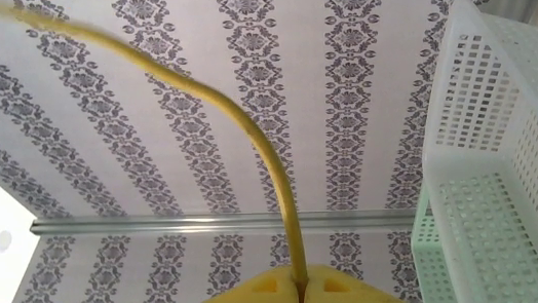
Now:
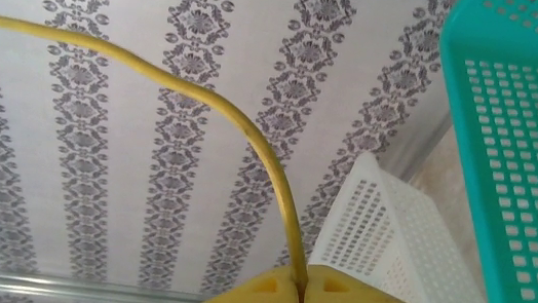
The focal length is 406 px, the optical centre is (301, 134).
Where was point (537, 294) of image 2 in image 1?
out of view
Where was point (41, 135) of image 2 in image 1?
[134, 82]
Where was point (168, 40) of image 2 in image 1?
out of view
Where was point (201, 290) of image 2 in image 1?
[328, 206]
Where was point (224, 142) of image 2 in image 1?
[300, 41]
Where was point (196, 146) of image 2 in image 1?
[274, 54]
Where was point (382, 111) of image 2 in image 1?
out of view
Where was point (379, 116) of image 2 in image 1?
out of view
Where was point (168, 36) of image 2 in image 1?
out of view
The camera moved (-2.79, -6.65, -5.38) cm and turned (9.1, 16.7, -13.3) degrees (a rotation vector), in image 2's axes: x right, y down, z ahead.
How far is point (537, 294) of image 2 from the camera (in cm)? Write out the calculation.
Match in image 1: out of view, so can't triangulate
Estimated depth ≈ 25.3 cm
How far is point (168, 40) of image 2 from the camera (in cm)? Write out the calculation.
Match in image 1: out of view, so can't triangulate
Estimated depth ≈ 48.2 cm
